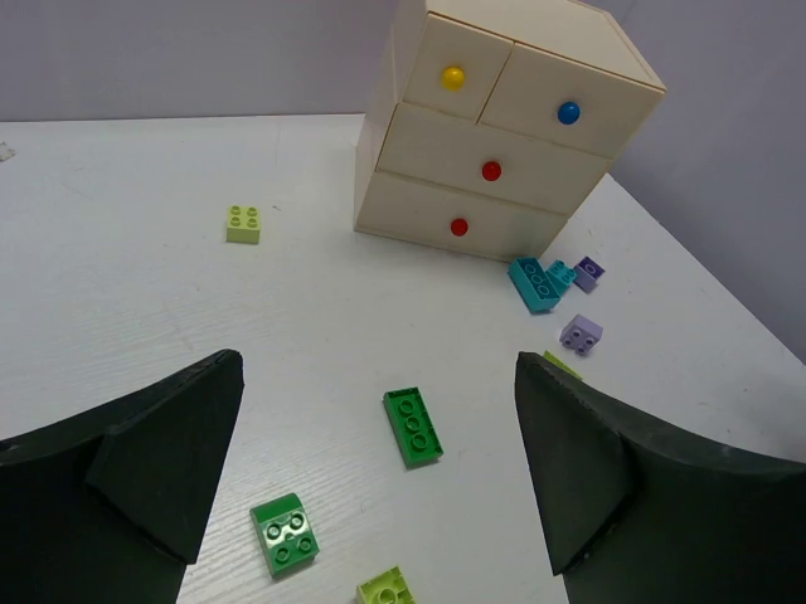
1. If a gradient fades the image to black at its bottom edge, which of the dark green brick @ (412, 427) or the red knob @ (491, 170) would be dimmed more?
the dark green brick
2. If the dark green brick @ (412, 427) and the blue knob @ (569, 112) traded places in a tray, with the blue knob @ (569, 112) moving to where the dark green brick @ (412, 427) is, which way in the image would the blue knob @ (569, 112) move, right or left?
left
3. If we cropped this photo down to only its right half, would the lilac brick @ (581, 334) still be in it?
yes
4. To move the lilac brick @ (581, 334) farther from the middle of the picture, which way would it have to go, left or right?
right
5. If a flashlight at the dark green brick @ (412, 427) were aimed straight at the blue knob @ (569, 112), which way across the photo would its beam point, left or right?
right
